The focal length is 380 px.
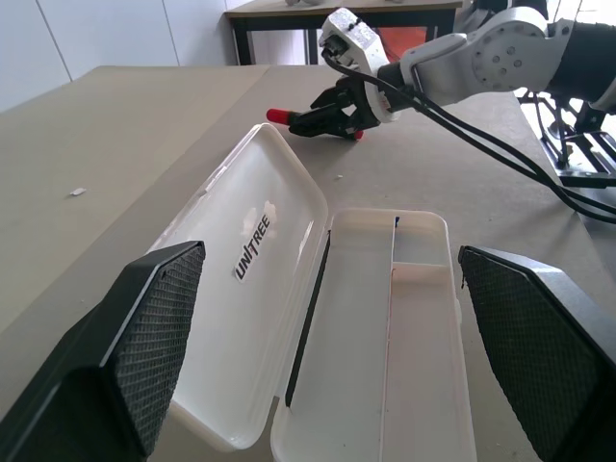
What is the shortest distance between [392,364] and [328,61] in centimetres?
31.3

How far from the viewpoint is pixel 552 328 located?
67 millimetres

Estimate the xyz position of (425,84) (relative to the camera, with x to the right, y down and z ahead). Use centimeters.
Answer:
(11.2, -14.1, 35.9)

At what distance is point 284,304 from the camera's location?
10.23 inches

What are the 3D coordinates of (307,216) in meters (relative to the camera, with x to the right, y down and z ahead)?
(0.000, -0.014, 0.319)

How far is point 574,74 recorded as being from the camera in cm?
29.4

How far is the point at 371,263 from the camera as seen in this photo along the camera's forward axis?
0.29 m

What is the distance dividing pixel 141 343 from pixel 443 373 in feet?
0.63

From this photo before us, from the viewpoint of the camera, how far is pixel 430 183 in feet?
1.24

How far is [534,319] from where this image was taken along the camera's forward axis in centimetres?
7.1

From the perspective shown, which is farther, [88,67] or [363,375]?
[88,67]

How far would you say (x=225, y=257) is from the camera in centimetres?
21.4

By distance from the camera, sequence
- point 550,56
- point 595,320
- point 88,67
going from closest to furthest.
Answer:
point 595,320 < point 550,56 < point 88,67

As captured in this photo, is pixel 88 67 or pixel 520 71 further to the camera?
pixel 88 67

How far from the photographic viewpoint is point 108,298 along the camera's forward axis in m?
0.07

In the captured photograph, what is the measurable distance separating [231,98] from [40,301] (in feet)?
1.47

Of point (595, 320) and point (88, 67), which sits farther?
point (88, 67)

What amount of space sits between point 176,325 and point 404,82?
350 mm

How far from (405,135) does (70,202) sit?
39.0 centimetres

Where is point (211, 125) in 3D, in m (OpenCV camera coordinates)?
(-0.138, -0.153, 0.541)

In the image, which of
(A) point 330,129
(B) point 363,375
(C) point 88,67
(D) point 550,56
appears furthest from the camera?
(C) point 88,67

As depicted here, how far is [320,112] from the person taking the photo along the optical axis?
438 mm

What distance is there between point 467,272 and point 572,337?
0.128ft
